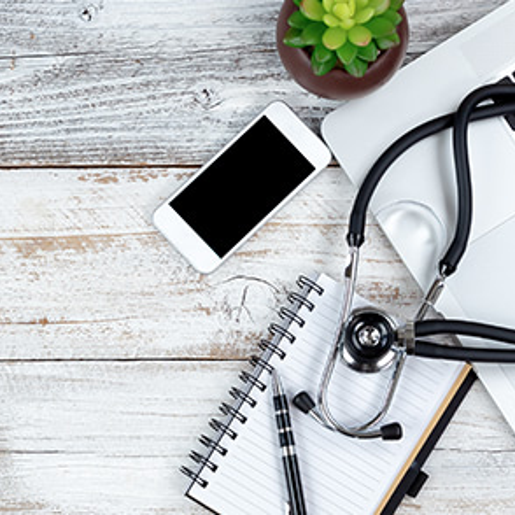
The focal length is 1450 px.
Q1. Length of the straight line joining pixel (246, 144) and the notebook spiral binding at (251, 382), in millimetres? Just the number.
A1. 171

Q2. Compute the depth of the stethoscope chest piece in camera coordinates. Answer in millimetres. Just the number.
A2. 981

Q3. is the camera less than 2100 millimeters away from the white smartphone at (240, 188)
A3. yes

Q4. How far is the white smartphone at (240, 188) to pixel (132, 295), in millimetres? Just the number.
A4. 109

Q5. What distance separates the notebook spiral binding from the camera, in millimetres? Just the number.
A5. 1015

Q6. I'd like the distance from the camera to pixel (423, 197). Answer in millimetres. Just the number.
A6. 1009

